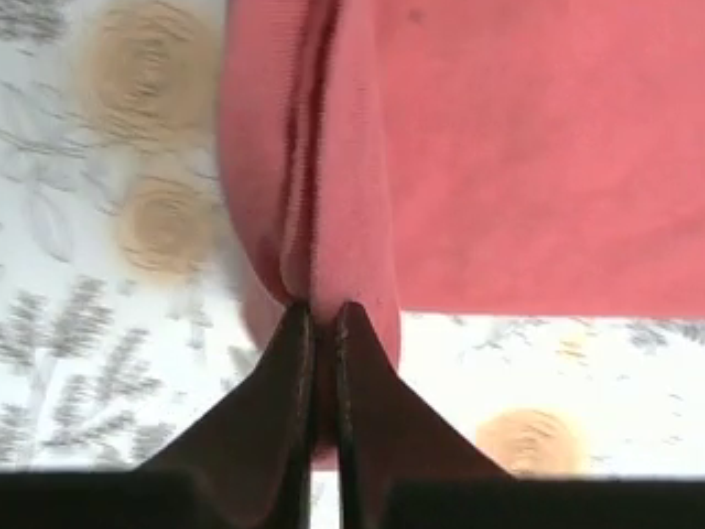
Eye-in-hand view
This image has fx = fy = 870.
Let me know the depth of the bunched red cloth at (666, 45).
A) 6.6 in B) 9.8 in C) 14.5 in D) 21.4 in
B
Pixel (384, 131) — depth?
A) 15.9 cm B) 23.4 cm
B
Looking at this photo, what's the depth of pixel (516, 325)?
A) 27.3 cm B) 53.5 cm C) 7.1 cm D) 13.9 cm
A
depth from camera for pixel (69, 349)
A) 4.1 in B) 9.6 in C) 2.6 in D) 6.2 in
B
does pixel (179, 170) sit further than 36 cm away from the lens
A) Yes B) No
B
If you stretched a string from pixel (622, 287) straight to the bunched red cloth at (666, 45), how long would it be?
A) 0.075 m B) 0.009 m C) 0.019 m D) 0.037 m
A
